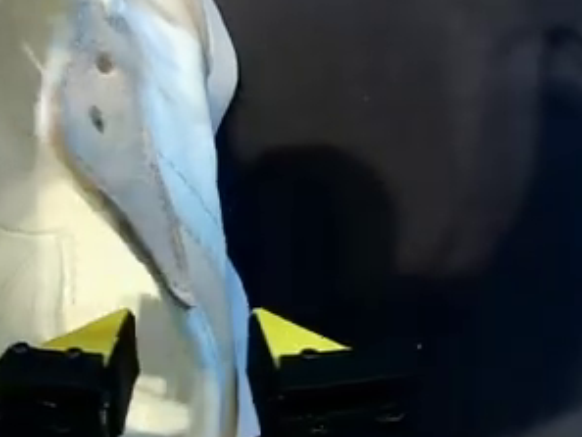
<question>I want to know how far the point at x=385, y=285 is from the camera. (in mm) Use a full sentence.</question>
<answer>The estimated depth of the point at x=385, y=285 from the camera is 177 millimetres.</answer>
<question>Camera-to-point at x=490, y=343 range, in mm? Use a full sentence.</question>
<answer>From the viewpoint of this photo, the point at x=490, y=343 is 182 millimetres away.</answer>
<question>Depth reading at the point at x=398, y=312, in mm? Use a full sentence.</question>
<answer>From the lens, the point at x=398, y=312 is about 177 millimetres away.</answer>
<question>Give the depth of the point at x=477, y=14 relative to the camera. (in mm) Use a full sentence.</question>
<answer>The z-distance from the camera to the point at x=477, y=14 is 182 millimetres.</answer>
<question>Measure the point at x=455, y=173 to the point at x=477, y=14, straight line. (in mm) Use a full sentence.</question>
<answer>Measured in 3D, the distance from the point at x=455, y=173 to the point at x=477, y=14 is 85 millimetres.</answer>
